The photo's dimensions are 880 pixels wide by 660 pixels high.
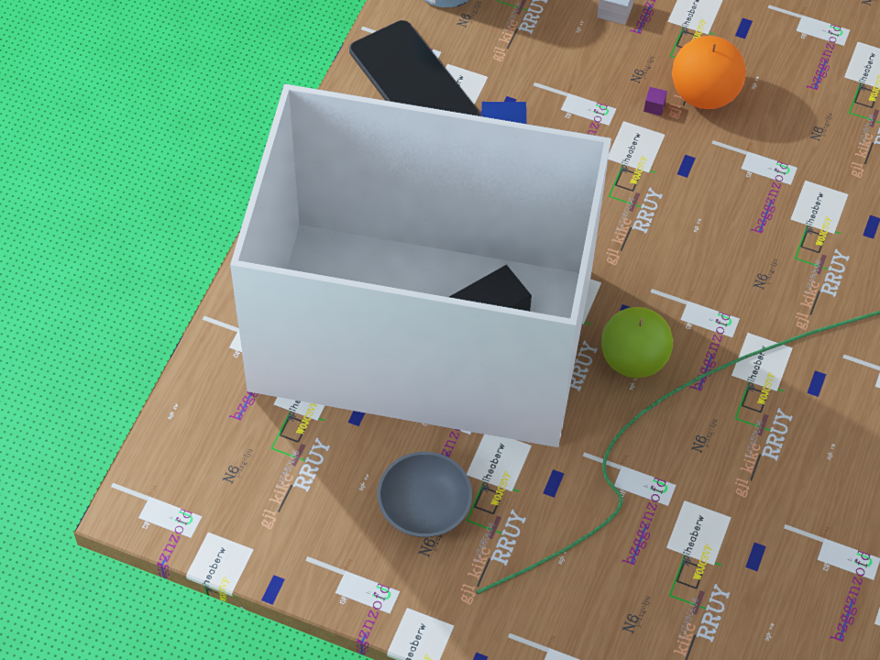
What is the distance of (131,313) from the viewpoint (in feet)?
9.088

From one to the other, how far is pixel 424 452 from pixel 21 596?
890mm

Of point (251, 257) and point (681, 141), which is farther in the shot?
point (681, 141)

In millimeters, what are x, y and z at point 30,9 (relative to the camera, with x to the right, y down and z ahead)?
(-618, -484, 3047)

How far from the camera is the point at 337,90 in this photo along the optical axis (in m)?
2.107

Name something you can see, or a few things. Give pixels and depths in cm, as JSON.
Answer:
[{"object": "cube", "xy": [655, 101], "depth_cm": 208.2}]

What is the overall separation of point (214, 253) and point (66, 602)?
552 millimetres

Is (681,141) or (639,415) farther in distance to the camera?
(681,141)

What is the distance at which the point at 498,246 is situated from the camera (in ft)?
6.490

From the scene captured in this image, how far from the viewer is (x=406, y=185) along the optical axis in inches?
75.64

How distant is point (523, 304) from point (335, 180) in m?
0.217

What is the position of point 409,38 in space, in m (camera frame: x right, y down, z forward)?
(-0.032, -0.308, 2.134)

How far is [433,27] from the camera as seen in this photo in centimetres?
215.3

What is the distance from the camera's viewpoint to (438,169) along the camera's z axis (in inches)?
74.35

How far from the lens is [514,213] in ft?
6.316

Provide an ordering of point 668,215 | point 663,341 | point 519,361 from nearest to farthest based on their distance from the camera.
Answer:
point 519,361, point 663,341, point 668,215

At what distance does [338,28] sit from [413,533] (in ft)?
4.532

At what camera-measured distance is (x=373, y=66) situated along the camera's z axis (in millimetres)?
2114
